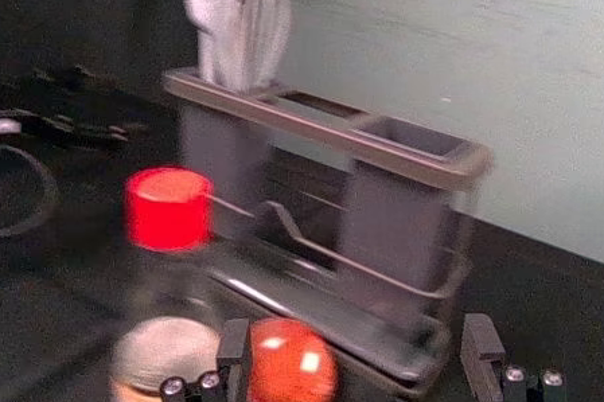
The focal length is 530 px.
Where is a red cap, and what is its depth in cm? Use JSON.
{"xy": [164, 198], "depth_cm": 19.7}
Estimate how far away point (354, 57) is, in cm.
95.7
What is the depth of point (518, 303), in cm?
45.3
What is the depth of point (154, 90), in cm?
102.8
